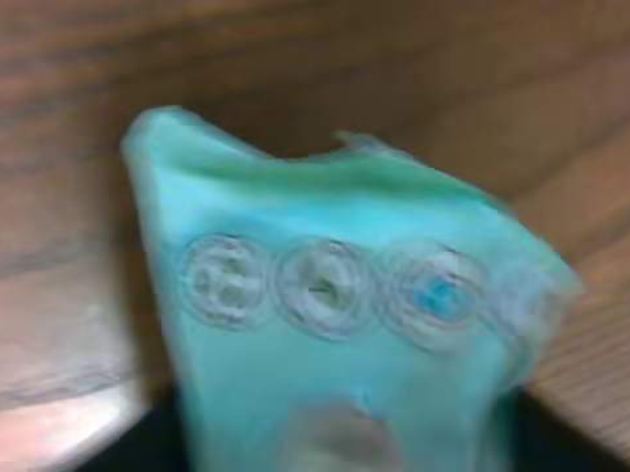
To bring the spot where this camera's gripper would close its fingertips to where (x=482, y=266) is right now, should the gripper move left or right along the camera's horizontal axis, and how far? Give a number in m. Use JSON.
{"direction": "right", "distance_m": 0.036}

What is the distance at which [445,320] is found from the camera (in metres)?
0.09

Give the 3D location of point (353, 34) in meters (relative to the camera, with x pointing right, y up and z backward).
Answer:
(0.008, 0.042, -0.089)

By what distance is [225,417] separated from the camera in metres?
0.08

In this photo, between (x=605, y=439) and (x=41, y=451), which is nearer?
(x=41, y=451)

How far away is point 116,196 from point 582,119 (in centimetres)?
11.0

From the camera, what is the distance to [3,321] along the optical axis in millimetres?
90

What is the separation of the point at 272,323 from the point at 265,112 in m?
0.04

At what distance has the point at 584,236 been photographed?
11.0 cm

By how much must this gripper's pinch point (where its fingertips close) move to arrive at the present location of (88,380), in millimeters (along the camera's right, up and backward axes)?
(-53, 2, -1)

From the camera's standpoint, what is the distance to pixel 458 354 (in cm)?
8.9

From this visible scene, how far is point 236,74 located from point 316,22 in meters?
0.02

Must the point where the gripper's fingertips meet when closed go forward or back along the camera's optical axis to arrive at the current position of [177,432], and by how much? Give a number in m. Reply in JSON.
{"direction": "back", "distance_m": 0.024}

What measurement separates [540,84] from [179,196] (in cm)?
8.6

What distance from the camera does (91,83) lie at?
0.08 meters

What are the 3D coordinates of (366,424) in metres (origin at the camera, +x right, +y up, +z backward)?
(0.010, -0.037, -0.084)

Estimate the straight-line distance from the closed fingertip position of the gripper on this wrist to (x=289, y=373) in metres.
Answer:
0.02

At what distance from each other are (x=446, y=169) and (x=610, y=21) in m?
0.05

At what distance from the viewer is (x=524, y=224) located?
10.6cm

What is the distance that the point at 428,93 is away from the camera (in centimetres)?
9.5

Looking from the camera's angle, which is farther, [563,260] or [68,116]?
[563,260]

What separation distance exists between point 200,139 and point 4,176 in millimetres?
38

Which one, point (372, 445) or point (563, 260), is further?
point (563, 260)

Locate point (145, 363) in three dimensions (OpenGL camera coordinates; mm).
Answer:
(-39, -29, -97)

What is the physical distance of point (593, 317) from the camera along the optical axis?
0.12m
